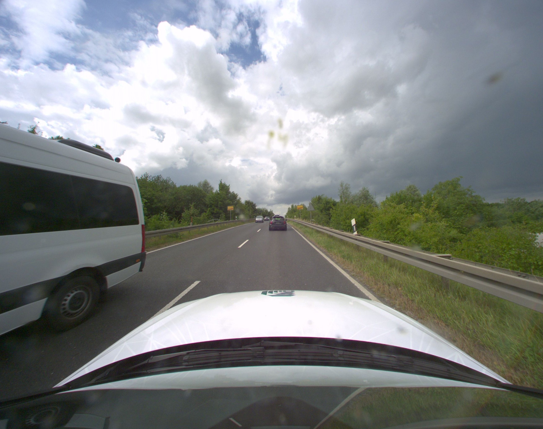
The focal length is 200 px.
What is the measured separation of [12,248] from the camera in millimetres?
2149

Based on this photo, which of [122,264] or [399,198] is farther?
[399,198]

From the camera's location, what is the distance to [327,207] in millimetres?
34622

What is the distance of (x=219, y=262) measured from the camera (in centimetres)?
667

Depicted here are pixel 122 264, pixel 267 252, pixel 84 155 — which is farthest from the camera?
pixel 267 252

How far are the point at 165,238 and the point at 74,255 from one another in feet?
7.55

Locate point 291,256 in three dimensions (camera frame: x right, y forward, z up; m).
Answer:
(0.60, 7.42, -1.56)

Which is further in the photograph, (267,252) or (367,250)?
(267,252)

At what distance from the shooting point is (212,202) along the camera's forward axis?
3738 centimetres

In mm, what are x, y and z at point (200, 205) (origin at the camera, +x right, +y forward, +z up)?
(-14641, 39859, 1454)

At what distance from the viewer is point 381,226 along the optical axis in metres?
8.42

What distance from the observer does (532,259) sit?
4.16 metres

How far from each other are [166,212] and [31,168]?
2875mm

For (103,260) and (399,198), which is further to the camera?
(399,198)

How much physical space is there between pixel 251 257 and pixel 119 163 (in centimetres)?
472

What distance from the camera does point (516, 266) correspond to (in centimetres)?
426

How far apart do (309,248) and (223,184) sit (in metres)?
38.7

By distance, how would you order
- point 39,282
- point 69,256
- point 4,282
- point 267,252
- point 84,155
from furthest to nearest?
1. point 267,252
2. point 84,155
3. point 69,256
4. point 39,282
5. point 4,282

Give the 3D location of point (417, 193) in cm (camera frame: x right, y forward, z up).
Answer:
(1474, 2110, 201)

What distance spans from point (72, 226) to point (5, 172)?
844 mm

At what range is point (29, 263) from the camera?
7.53 feet

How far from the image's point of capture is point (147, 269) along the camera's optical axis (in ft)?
14.2

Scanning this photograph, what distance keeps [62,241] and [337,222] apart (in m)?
14.4
